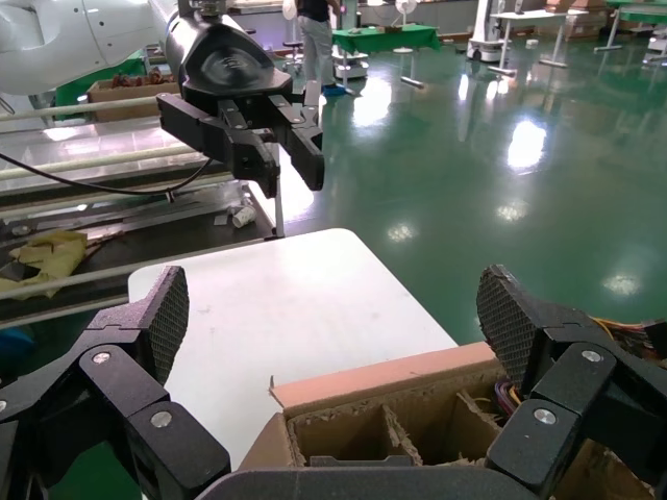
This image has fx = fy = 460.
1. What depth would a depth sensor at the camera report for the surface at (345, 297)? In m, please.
0.973 m
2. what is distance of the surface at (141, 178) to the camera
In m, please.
1.784 m
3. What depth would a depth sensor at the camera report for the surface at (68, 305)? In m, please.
1.834 m
